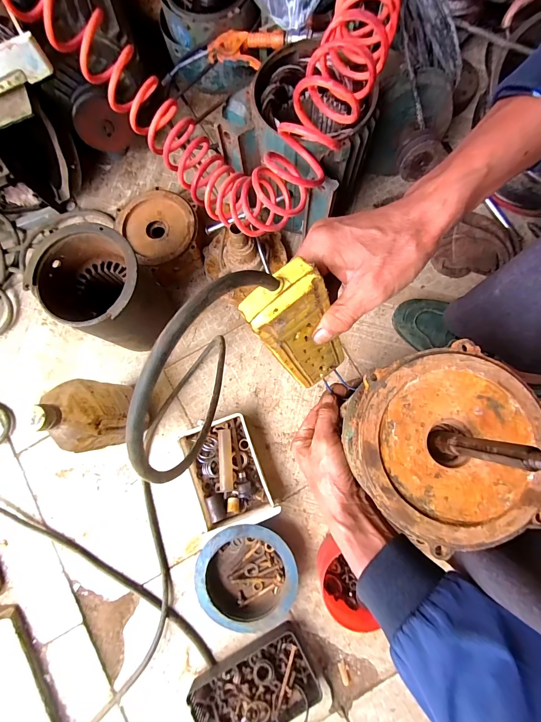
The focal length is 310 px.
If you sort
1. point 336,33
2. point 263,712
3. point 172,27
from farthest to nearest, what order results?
point 172,27
point 263,712
point 336,33

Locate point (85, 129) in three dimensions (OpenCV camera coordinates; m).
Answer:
(-0.313, -0.392, 0.532)

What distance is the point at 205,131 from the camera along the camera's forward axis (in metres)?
0.657

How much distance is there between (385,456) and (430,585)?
0.112 meters

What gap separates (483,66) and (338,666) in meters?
1.159

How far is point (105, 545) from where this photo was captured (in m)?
0.529

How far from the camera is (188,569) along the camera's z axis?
1.709 feet

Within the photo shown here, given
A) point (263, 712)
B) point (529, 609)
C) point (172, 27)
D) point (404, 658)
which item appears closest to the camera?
point (529, 609)

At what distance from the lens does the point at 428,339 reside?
50.2cm

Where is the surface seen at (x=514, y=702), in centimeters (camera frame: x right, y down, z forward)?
(15.5, 21.7, 20.0)

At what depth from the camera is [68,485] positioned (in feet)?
1.813

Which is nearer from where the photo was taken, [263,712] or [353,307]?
[353,307]

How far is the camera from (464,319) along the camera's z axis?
1.245 ft

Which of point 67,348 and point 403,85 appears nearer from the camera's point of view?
point 403,85

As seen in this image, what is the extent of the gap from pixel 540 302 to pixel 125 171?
736 millimetres

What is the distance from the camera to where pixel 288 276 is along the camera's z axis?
21.5 centimetres

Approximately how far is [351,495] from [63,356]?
0.573 metres

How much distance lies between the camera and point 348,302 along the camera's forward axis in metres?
0.236

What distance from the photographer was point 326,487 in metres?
0.303

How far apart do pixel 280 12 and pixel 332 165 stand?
27.6 centimetres

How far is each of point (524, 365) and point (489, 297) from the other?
0.432 ft

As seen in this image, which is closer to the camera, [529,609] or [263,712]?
[529,609]

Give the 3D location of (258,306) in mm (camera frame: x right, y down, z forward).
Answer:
(-8, -37, 215)
